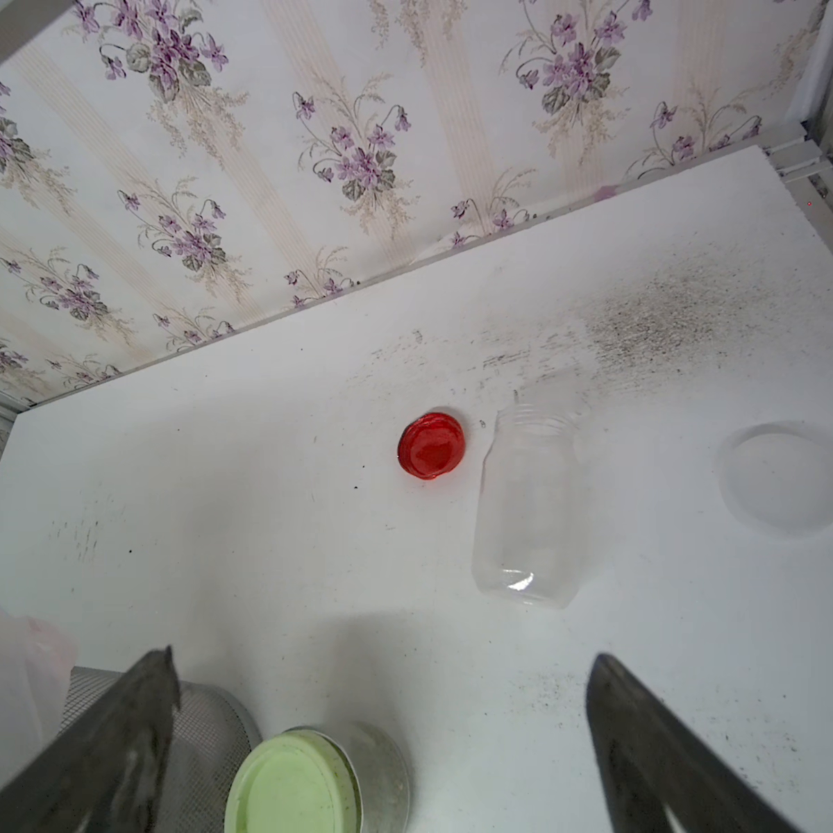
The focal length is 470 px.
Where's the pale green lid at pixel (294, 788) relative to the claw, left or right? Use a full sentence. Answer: In the photo, the pale green lid at pixel (294, 788) is found to the left of the gripper.
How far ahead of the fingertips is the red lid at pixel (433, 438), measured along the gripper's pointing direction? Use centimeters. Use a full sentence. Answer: Depth-wise, along the approach, the red lid at pixel (433, 438) lies in front of the fingers by 32.9 cm.
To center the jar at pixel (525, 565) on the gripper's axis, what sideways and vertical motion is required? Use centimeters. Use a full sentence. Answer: In the tool frame, pointing the fingers straight at the jar at pixel (525, 565) calls for a shift of 11.5 cm to the right and 17.3 cm down.
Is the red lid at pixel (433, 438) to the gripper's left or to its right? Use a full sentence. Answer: With respect to the fingers, the red lid at pixel (433, 438) is located on the right.
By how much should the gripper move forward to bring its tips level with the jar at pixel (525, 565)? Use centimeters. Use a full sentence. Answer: Along the tool axis, the jar at pixel (525, 565) sits beyond the tool tip by 21.5 cm.
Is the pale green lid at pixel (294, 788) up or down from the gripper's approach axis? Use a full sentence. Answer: To aim directly at the pale green lid at pixel (294, 788), the end effector must shift, in its own frame, down.
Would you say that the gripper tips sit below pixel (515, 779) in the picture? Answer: No.
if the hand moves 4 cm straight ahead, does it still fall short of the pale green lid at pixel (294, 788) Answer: Yes.
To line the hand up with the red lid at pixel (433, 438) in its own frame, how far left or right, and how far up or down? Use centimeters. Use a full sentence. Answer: The sideways and vertical offset from the gripper's axis to the red lid at pixel (433, 438) is 5.2 cm to the right and 13.2 cm down.
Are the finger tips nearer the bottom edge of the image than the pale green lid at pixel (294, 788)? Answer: No.
